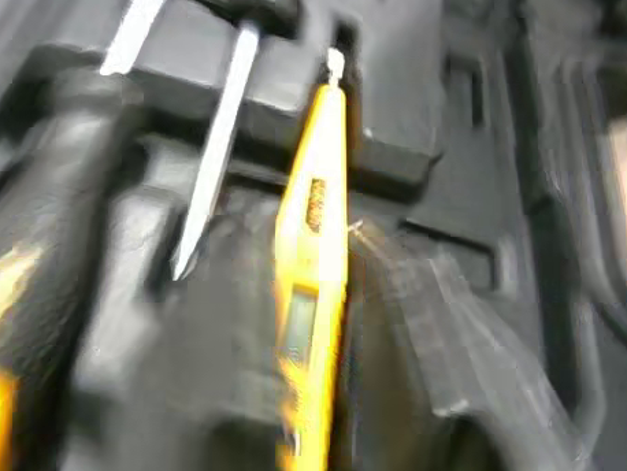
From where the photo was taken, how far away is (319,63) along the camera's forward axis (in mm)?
132

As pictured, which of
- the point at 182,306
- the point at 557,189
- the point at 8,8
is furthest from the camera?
the point at 557,189

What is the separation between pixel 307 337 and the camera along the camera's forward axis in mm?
91

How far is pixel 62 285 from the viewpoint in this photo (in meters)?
0.08

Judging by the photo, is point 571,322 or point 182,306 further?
point 571,322

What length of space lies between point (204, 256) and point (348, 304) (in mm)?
30

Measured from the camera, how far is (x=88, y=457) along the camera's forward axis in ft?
0.25

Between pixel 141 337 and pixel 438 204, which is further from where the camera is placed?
pixel 438 204

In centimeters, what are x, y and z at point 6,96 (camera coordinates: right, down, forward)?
(-6.1, -2.7, 10.1)

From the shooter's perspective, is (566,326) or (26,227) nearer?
(26,227)

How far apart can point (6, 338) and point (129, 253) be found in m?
0.03

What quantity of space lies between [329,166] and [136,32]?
2.10 inches

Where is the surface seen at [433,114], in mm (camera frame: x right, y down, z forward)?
(30, -31, 137)

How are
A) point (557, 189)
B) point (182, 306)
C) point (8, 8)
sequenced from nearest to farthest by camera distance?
1. point (182, 306)
2. point (8, 8)
3. point (557, 189)

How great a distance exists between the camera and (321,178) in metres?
0.11

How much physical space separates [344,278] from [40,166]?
5.8 cm

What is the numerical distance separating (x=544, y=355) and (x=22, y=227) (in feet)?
0.38

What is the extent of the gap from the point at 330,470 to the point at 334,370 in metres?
0.02

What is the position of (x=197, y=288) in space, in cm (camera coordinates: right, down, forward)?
(-1.6, 0.7, 7.1)

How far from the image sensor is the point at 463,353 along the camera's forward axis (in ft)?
0.21

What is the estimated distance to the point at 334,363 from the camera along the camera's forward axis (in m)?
0.09

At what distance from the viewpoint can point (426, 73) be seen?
5.66 inches

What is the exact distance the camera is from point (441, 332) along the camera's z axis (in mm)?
67
